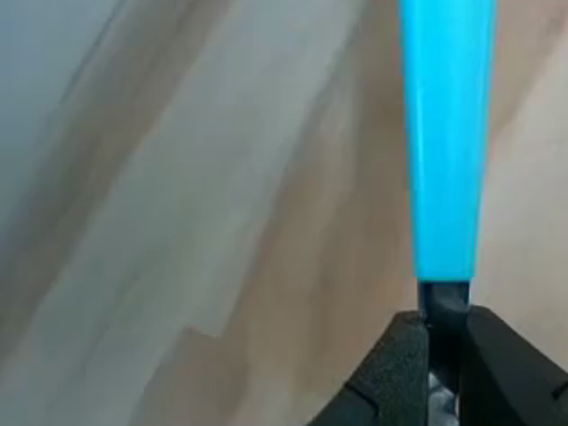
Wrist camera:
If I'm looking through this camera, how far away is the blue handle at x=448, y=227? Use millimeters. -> 92 millimeters.
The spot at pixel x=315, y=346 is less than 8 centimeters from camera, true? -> No.
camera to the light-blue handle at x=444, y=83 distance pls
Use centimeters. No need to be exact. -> 9 centimeters.
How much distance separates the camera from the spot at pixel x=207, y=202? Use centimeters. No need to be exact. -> 13 centimeters.
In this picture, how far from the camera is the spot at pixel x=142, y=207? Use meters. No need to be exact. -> 0.13 meters.
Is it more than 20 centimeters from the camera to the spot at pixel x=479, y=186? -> No.
